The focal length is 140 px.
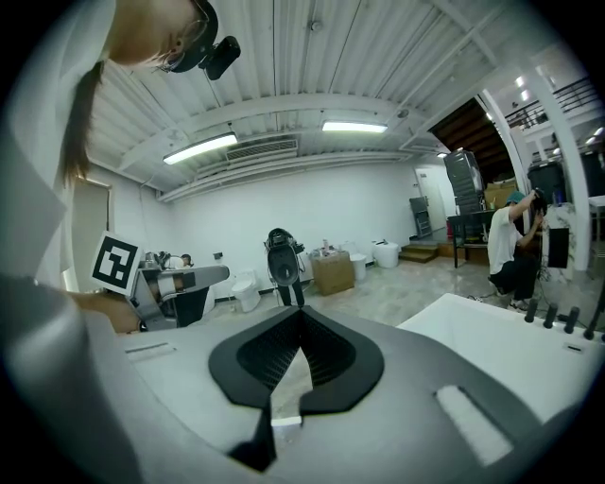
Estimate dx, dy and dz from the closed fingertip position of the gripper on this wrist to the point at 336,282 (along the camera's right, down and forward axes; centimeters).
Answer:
(53.9, 67.9, 212.6)

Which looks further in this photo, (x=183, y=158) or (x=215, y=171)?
(x=215, y=171)

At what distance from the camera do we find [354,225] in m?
3.108

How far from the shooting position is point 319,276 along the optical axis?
2.368m

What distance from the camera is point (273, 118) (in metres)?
1.754

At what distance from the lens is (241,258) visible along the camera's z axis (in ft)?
9.203

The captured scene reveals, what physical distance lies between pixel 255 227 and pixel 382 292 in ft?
8.406

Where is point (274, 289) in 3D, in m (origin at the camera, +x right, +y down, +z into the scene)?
(-0.591, 1.086, 2.819)

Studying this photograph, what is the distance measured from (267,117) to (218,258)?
2713 mm

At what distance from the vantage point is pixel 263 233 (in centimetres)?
287.3

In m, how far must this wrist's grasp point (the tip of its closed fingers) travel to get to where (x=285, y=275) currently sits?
1.587

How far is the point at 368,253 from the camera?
313.3 centimetres

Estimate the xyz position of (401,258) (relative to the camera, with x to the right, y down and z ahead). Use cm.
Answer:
(228.3, 50.0, 293.7)

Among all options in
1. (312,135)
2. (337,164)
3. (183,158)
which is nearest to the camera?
(183,158)

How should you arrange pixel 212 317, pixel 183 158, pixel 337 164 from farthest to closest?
pixel 337 164, pixel 212 317, pixel 183 158

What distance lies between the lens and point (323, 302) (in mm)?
2018

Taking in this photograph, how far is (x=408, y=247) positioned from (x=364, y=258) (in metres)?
1.556

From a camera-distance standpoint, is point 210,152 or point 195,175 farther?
point 195,175

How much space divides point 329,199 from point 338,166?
872 millimetres

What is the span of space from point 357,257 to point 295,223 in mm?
1416

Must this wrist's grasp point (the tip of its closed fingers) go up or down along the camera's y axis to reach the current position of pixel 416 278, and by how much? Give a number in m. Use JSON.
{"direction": "down", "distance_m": 0.604}

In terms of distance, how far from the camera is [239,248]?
2806mm

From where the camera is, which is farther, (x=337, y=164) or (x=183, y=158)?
(x=337, y=164)

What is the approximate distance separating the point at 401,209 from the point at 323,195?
2.131m

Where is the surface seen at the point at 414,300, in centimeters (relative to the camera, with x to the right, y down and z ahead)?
(135.6, 76.9, 140.3)

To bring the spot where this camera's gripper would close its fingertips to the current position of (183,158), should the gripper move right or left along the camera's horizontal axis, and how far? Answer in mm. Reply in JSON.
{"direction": "left", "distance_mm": 1715}

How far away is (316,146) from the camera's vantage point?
2.766 m
